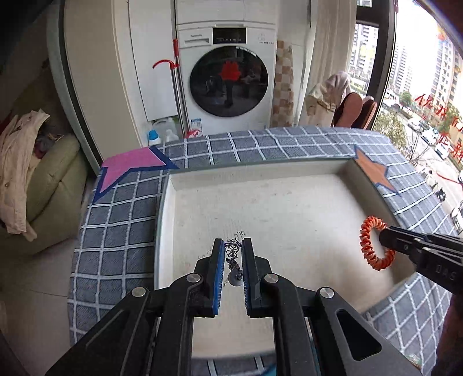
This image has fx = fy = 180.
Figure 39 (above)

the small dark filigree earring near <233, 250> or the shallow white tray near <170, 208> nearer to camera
The small dark filigree earring.
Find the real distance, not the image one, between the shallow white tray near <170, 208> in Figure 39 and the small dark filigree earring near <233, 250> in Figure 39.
11.3 centimeters.
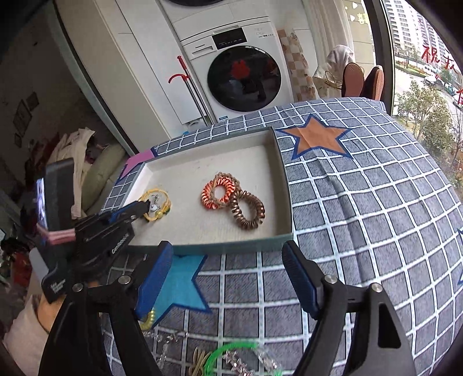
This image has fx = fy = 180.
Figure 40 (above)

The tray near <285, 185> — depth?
21.1 centimeters.
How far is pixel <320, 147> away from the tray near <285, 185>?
12.9 centimeters.
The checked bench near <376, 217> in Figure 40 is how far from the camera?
15.9 centimeters.
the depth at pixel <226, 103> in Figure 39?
103.5 centimeters.
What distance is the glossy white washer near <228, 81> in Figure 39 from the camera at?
92.2 centimeters.
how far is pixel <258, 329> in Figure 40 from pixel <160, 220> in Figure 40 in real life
21.9 centimeters.
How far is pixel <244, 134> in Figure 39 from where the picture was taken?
34.1 centimeters.
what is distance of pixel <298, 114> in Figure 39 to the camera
127.7 centimeters.
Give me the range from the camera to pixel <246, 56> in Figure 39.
81.7 centimeters.
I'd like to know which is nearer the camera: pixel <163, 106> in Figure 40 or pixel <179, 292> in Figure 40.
Pixel <179, 292> in Figure 40.
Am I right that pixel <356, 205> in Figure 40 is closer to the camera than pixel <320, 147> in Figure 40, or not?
Yes.
